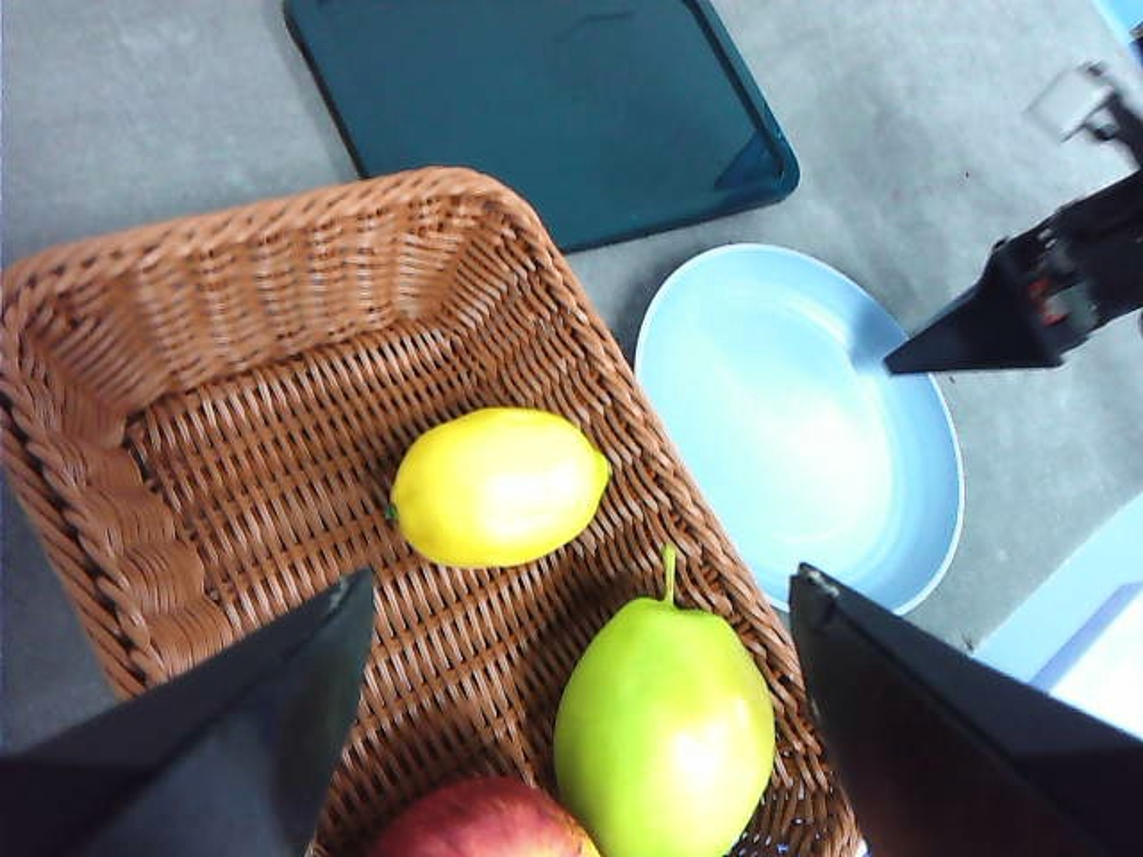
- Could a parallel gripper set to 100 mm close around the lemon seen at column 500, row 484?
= yep
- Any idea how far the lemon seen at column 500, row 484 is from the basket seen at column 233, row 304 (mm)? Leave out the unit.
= 115
